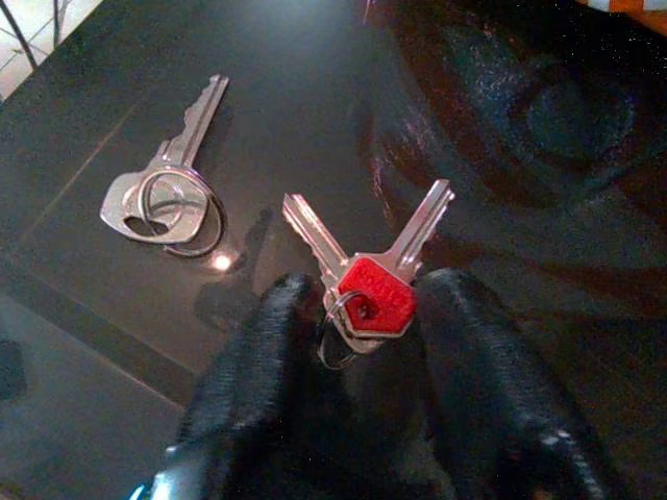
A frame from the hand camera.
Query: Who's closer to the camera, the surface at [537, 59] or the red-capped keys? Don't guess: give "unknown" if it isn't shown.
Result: The red-capped keys
